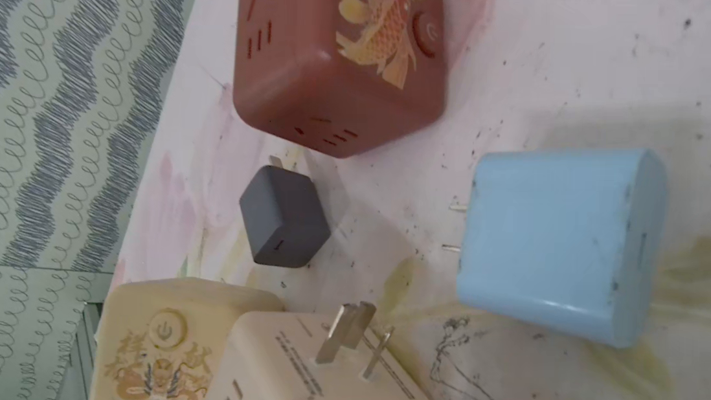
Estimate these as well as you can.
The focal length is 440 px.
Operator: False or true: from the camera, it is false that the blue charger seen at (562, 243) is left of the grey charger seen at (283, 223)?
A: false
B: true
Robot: B
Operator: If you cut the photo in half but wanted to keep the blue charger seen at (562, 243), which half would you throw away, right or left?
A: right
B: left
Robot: B
